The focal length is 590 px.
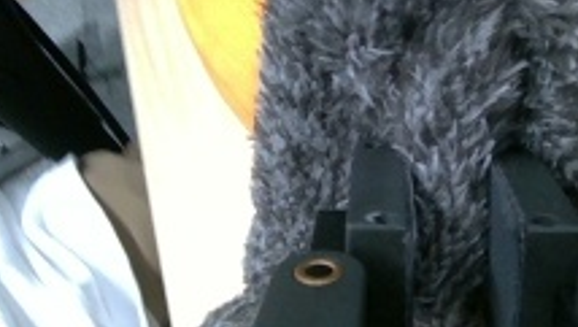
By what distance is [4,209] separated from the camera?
366 millimetres

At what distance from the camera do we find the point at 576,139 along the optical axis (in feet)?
0.269

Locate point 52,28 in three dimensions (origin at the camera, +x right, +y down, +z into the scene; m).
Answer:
(-0.630, -0.369, 1.688)

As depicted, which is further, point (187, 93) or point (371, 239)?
point (187, 93)

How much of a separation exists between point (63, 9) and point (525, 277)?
1.811m

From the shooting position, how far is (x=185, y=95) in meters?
0.252

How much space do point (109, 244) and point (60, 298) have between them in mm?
37

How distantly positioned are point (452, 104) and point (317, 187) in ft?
0.089

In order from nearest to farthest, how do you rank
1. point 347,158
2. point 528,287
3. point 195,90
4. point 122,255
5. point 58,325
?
point 528,287 < point 347,158 < point 195,90 < point 58,325 < point 122,255

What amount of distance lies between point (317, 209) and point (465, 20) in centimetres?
4.0

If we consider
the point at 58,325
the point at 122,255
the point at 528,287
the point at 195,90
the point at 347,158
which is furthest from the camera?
the point at 122,255

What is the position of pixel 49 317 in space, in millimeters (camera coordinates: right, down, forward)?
(-113, 74, 308)

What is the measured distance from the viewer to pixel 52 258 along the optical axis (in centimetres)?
33.6

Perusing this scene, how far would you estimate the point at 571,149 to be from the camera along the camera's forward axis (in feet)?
0.271

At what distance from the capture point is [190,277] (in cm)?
20.9

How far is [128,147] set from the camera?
0.393m

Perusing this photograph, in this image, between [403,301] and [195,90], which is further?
[195,90]

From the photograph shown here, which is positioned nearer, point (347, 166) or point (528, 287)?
point (528, 287)

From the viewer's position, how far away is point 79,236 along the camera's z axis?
1.143ft

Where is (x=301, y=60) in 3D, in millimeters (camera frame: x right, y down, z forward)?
(2, -16, 91)

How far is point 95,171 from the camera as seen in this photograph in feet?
1.235

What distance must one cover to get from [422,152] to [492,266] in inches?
0.77

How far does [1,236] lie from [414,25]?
0.314 m
